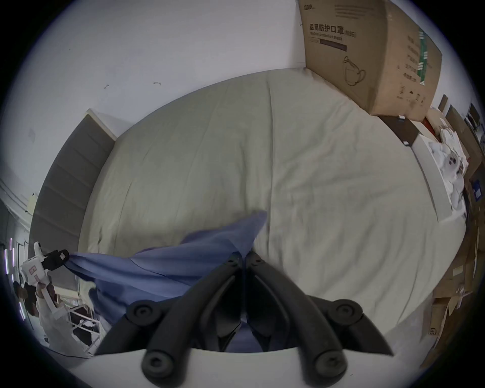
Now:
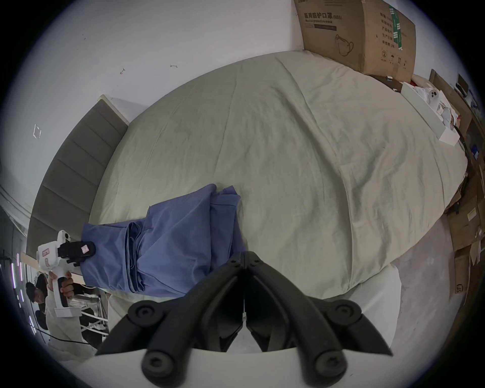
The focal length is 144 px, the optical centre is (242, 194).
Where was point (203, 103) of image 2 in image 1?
[170, 153]
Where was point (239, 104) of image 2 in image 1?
[198, 174]
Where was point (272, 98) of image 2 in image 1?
[235, 171]
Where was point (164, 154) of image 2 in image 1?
[130, 218]
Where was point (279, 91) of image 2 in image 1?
[247, 158]
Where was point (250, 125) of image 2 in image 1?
[200, 219]
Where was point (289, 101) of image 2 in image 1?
[251, 184]
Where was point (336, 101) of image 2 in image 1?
[314, 186]
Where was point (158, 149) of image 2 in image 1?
[127, 207]
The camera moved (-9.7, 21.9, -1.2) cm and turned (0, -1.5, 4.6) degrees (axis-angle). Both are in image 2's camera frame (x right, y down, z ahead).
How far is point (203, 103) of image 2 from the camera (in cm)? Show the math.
Same point in image 1: (170, 153)
Lens distortion: too large to triangulate
Depth ≈ 44.9 cm
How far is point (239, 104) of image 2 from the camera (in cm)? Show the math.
Same point in image 1: (198, 174)
Lens distortion: too large to triangulate
Depth ≈ 36.6 cm
